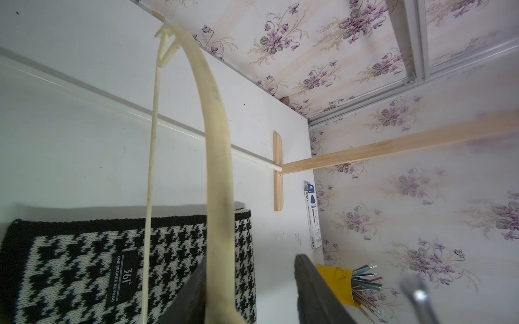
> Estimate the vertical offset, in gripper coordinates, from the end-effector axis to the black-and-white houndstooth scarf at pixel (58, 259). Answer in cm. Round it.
down by 9
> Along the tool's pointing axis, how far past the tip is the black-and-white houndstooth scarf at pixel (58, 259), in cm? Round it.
7
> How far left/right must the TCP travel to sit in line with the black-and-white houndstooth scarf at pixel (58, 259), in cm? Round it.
left by 22
